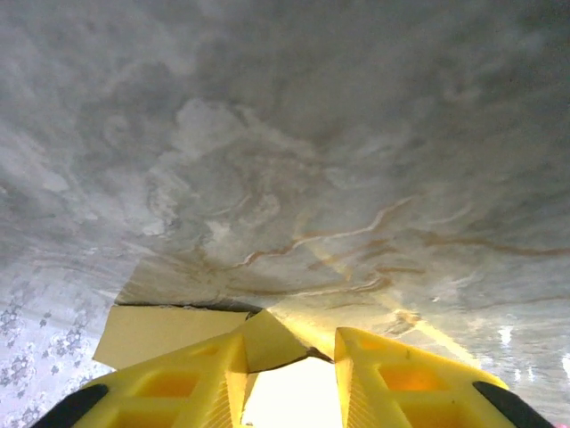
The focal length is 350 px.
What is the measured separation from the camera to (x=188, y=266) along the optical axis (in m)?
0.095

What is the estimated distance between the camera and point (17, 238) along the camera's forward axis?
0.120 meters

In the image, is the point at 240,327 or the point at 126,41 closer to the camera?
the point at 126,41

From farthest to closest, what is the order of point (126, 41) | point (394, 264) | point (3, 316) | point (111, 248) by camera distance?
point (3, 316), point (111, 248), point (394, 264), point (126, 41)

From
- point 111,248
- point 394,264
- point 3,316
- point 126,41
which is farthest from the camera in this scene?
point 3,316

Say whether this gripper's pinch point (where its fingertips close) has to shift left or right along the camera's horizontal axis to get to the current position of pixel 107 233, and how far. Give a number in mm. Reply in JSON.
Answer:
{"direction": "left", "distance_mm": 47}

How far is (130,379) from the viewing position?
0.217 ft

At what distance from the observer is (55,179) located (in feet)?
0.220

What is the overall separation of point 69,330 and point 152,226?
27.96 inches

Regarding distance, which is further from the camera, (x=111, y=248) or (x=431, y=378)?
(x=111, y=248)

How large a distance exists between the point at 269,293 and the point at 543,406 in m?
0.130

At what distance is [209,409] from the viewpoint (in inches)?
2.26

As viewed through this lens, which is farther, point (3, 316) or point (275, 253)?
point (3, 316)

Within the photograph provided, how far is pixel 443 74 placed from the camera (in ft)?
0.092

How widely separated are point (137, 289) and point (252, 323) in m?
0.060

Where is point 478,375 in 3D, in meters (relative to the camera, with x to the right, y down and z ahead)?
(0.036, 0.031, 0.065)

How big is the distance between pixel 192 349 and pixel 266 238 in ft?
0.114

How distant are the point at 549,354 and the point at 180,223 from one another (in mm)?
90

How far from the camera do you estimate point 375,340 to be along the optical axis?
0.082m

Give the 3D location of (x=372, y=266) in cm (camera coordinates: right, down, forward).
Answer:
(1.6, 1.0, 6.4)

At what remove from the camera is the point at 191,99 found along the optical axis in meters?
0.038

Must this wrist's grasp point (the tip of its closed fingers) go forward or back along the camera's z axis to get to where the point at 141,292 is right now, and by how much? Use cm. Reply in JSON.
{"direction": "forward", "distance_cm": 5.7}

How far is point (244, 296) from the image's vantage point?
0.355 ft

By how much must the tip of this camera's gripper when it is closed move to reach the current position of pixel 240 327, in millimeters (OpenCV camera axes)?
(-16, 2, 21)

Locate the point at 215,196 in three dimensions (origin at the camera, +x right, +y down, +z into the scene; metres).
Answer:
(-0.011, -0.003, 0.056)

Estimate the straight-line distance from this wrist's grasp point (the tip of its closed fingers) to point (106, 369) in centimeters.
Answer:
67.9

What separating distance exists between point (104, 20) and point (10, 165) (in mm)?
51
